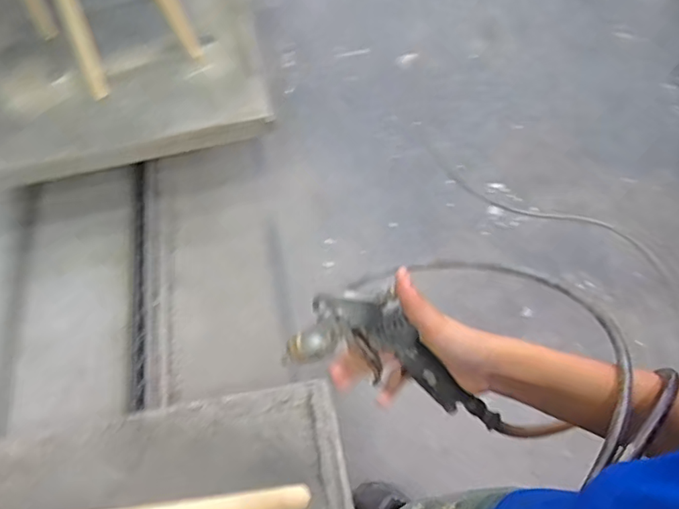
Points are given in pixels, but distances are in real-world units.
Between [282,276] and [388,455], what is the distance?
0.670m

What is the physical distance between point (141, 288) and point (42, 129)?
61.7 cm

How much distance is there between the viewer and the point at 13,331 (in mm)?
1610

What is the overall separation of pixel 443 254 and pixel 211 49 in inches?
40.71

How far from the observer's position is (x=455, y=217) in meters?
1.841

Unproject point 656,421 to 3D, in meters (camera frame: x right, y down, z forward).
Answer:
(0.220, 0.117, 0.367)

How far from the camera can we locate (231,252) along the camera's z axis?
176.3 centimetres

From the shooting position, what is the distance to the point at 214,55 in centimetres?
176.7

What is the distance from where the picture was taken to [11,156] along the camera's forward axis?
1.703 metres

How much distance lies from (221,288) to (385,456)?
74.3 cm

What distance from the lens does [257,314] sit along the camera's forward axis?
1.714 metres

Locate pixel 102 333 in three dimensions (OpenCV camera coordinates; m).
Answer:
(-0.743, 0.250, 1.623)

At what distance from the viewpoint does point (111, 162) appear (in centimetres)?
181.0

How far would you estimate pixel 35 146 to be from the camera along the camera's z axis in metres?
1.725

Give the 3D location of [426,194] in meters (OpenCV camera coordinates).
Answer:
(0.303, -0.208, 1.871)

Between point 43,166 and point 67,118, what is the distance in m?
0.178

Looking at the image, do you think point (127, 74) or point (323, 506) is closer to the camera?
point (323, 506)

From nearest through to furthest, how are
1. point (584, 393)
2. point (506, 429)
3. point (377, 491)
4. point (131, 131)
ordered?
1. point (584, 393)
2. point (506, 429)
3. point (377, 491)
4. point (131, 131)

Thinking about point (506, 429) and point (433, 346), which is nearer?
point (433, 346)

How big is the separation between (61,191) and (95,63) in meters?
0.457

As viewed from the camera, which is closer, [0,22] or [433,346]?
[433,346]

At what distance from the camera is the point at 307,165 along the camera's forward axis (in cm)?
181.6

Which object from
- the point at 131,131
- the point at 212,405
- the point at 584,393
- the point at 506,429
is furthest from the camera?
the point at 131,131
